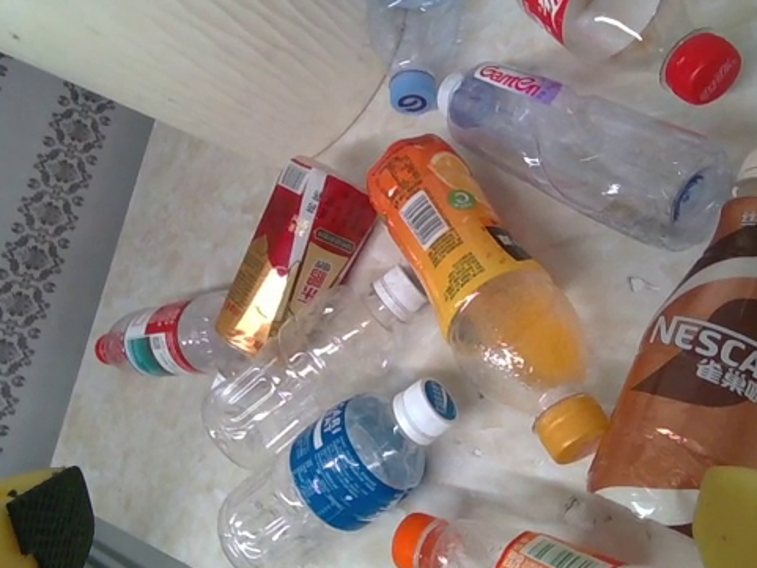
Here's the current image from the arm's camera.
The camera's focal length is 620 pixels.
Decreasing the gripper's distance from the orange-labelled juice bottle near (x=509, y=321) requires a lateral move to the right.
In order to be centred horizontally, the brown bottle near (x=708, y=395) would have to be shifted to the left.
